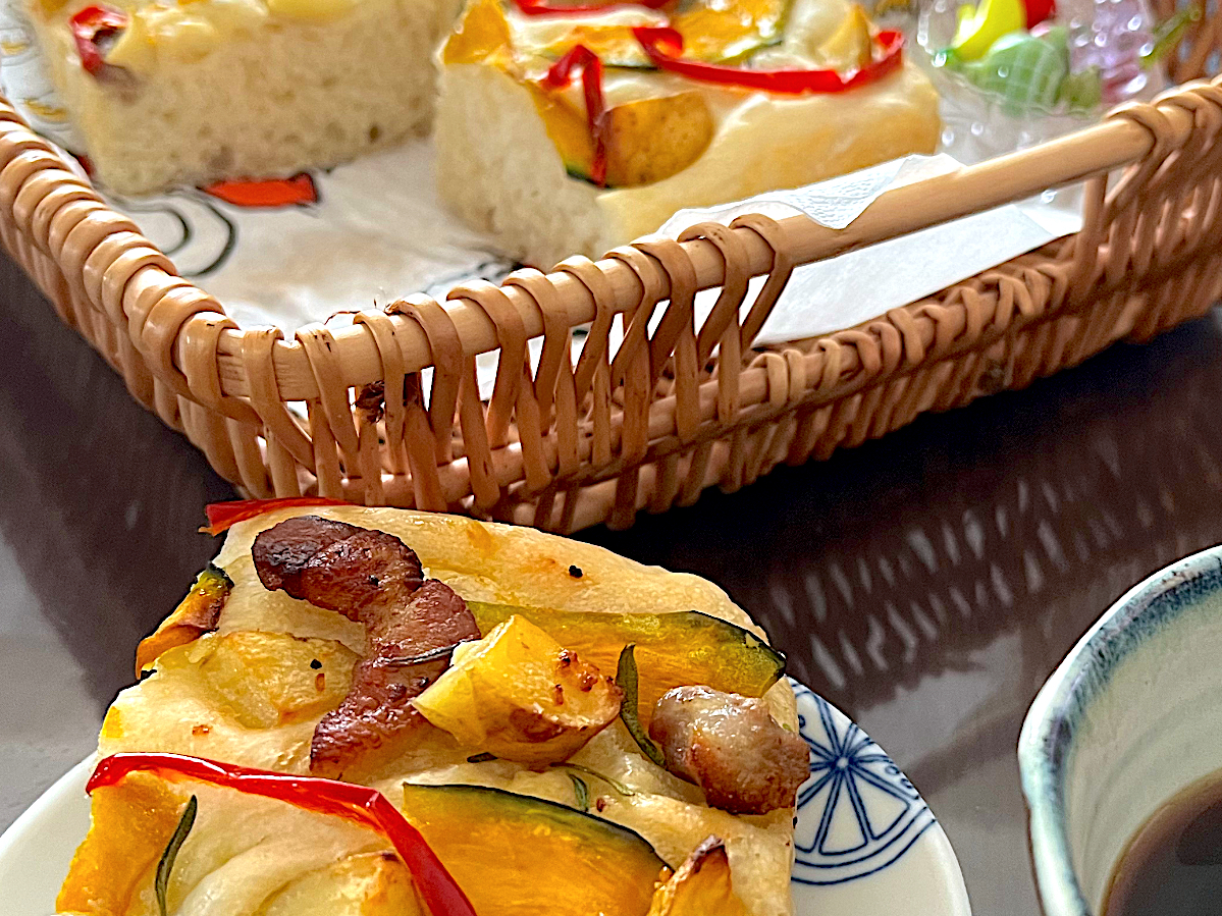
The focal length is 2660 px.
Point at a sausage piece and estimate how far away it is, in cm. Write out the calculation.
Location: (383, 614)
Edge pixels: (318, 516), (407, 737)
Apparent span = √((407 - 318)² + (737 - 516)²) = 238 px
Physical span ≈ 2.9 cm
Depth = focal length × physical span / apparent span = 2660 × 2.9 / 238 = 32.4 cm
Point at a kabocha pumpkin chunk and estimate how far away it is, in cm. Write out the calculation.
Location: (656, 646)
Edge pixels: (466, 605), (783, 670)
Apparent span = √((783 - 466)² + (670 - 605)²) = 324 px
Physical span ≈ 4.0 cm
Depth = focal length × physical span / apparent span = 2660 × 4.0 / 324 = 32.8 cm
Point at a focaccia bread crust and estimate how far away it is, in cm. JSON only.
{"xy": [282, 847], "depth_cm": 30.4}
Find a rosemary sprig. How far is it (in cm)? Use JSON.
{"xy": [168, 861], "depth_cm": 30.4}
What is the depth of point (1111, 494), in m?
0.44
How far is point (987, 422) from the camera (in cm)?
45.1
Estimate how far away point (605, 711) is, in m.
0.32
